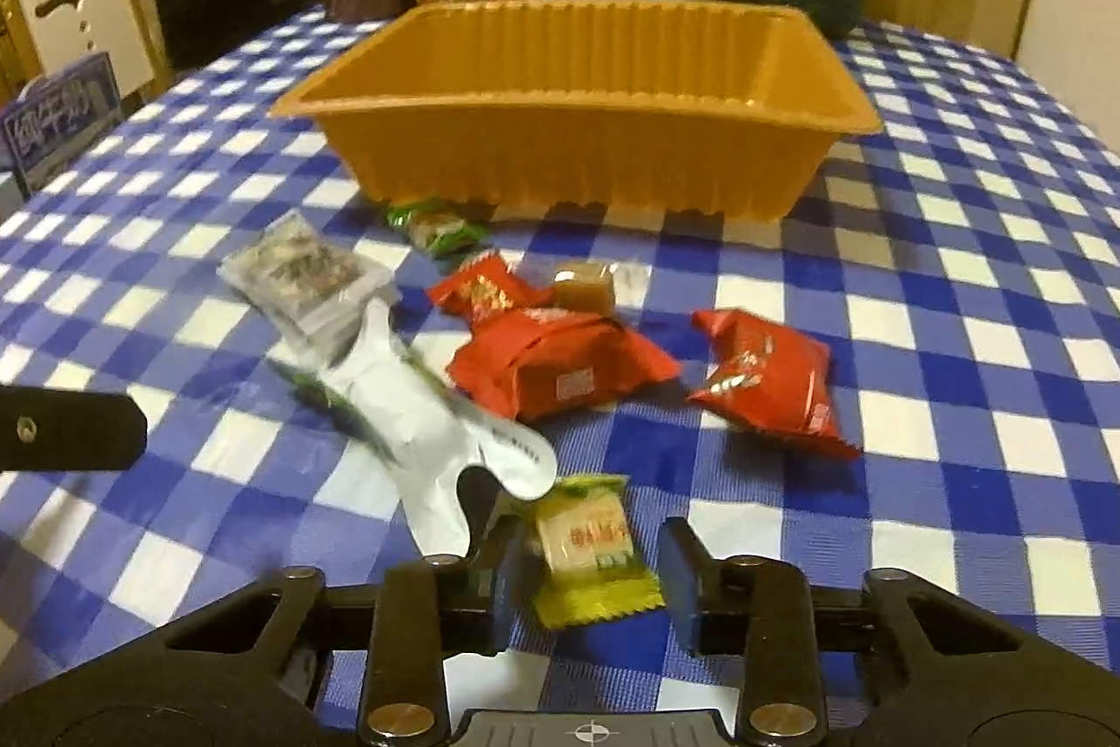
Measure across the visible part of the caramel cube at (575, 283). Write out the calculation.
True span ≈ 2.2 cm
Edge pixels: (554, 280), (614, 291)
Span in the image = √((614 − 554)² + (291 − 280)²) = 61 px
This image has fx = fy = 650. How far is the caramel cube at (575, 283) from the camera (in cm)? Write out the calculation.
Depth = focal length × true span / span in the image = 650 × 2.2 / 61 = 23.4 cm
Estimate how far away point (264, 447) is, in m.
0.199
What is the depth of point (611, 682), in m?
0.146
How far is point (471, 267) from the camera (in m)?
0.248
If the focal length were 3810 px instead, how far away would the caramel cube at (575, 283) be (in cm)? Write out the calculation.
Depth = focal length × true span / span in the image = 3810 × 2.2 / 61 = 137.4 cm
